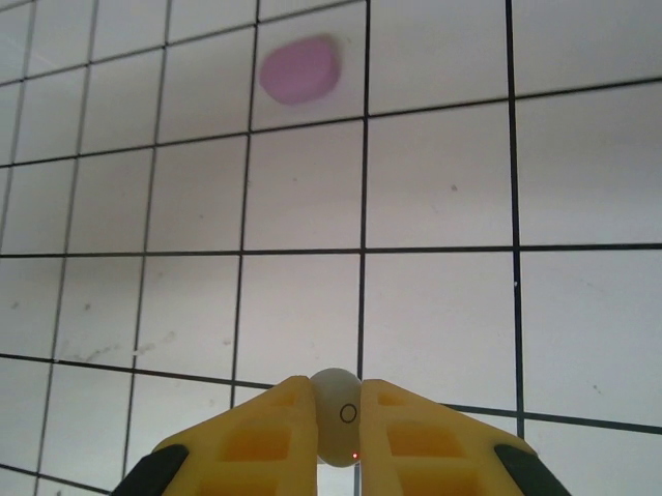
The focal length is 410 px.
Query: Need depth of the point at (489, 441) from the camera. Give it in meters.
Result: 0.063
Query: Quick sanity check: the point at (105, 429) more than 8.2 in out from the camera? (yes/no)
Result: Yes
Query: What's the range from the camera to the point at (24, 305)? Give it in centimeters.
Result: 40.3
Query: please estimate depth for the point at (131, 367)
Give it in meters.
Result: 0.345
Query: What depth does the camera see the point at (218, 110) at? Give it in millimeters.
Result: 354
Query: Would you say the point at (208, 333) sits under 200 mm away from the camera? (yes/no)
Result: No
